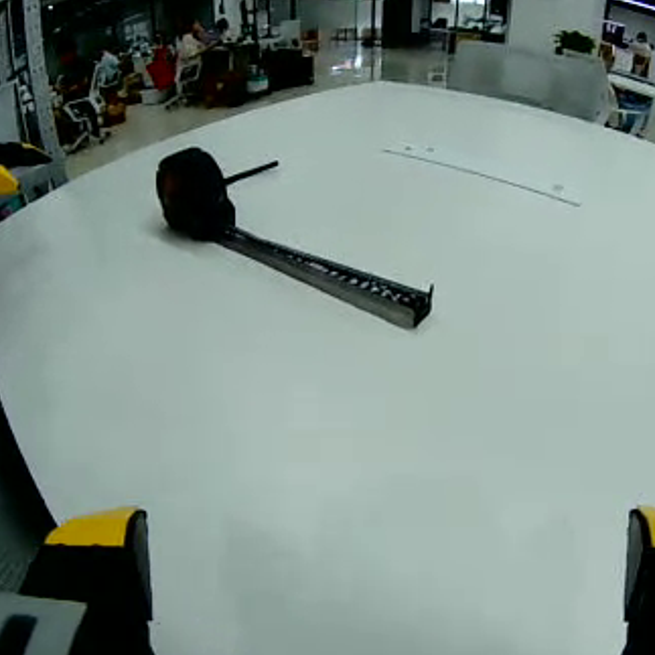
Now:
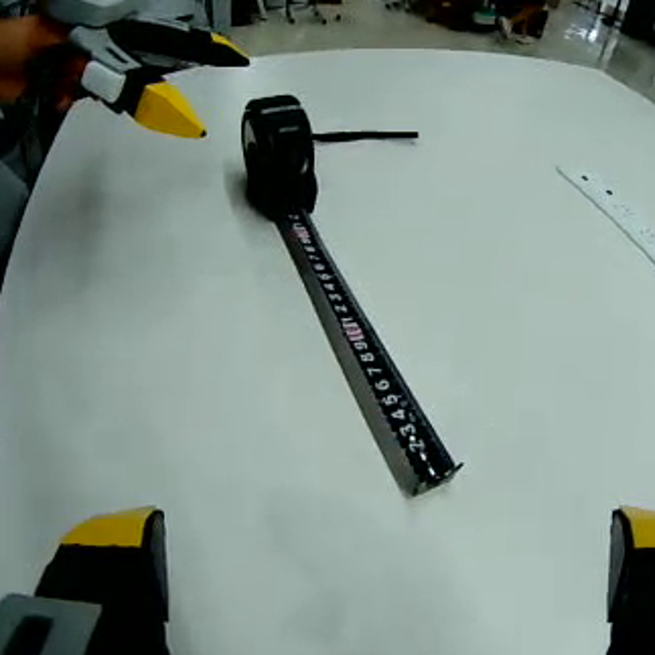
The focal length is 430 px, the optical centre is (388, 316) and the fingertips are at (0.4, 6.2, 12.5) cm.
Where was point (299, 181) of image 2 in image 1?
[219, 207]
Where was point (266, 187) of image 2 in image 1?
[195, 219]
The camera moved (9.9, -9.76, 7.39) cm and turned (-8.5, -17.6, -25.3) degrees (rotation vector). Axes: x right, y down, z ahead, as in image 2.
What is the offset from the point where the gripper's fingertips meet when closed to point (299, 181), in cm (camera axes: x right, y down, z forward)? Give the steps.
In image 1: (219, 207)
Lens distortion: significant, but it mostly cancels in the depth
With the camera's turn undone = (219, 207) rotated by (8.5, 17.6, 25.3) degrees = (425, 110)
Disparity in x = 425 - 299 = 126 px
Pixels from centre = 425 - 388 = 37 px
Depth = (focal length * move right - pixels from centre * move ahead) / disparity = (430 * 9.9 - 37 * 7.39) / 126 = (4257 - 273.43) / 126 = 3983.57 / 126 = 31.6 cm
Right of the camera ~ -6.9 cm
Down from the camera ~ -10.4 cm
Offset = (right, down, depth) - fingertips = (-6.9, -10.4, 31.6) - (0.4, 6.2, 12.5) = (-7.3, -16.6, 19.1) cm
Would the fingertips close on that exact spot? no
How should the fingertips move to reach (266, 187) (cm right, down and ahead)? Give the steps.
In image 1: (195, 219)
Lens distortion: significant, but it mostly cancels in the depth
With the camera's turn undone = (195, 219) rotated by (8.5, 17.6, 25.3) degrees = (400, 115)
Disparity in x = 400 - 266 = 134 px
Pixels from centre = 400 - 388 = 12 px
Depth = (focal length * move right - pixels from centre * move ahead) / disparity = (430 * 9.9 - 12 * 7.39) / 134 = (4257 - 88.68) / 134 = 4168.32 / 134 = 31.1 cm
Right of the camera ~ -9.4 cm
Down from the camera ~ -9.9 cm
Offset = (right, down, depth) - fingertips = (-9.4, -9.9, 31.1) - (0.4, 6.2, 12.5) = (-9.8, -16.1, 18.6) cm
Would the fingertips close on that exact spot? no
